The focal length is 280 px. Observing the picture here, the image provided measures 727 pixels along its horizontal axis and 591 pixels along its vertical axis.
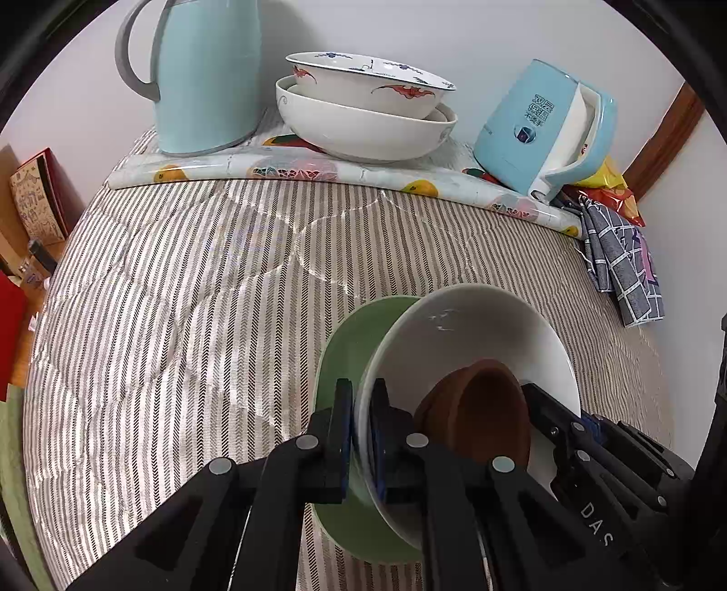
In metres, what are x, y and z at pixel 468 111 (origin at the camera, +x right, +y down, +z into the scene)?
(0.173, -0.325, 0.329)

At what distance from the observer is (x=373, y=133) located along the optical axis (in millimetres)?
198

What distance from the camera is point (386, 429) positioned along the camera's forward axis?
81 mm

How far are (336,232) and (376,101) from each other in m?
0.12

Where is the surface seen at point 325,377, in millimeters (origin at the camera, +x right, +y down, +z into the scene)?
(-18, 32, 144)

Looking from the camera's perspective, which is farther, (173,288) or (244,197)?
(244,197)

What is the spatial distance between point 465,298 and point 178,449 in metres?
0.18

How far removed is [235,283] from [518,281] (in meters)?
0.25

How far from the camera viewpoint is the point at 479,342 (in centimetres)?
13.4

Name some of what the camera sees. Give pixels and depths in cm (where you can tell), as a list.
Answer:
- pale green plate (346, 346): 15.2 cm
- striped quilted cloth (182, 296): 16.7 cm
- pale blue jug (205, 77)
- blue kettle (541, 127): 22.7 cm

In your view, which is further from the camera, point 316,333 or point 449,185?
point 449,185

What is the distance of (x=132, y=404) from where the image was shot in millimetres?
128

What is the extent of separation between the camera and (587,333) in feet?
0.79

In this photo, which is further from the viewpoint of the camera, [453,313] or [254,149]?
[254,149]

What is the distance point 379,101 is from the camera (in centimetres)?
18.4

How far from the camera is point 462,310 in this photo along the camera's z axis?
0.404 feet

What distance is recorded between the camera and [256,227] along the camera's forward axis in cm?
20.4

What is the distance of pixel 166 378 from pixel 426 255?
216 mm
